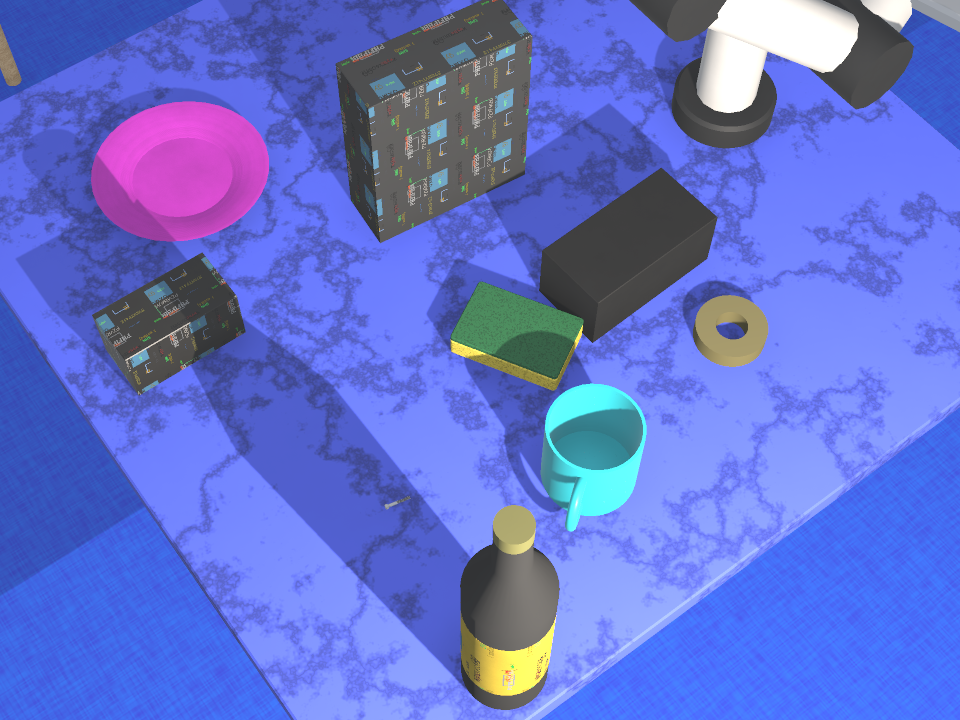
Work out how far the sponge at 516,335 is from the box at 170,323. 1.1 ft
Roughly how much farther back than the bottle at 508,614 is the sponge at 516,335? 1.1 ft
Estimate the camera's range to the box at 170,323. 4.5 ft
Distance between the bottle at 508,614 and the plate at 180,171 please 2.3 ft
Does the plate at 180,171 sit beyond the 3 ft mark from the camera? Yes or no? Yes
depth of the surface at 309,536 4.3 ft
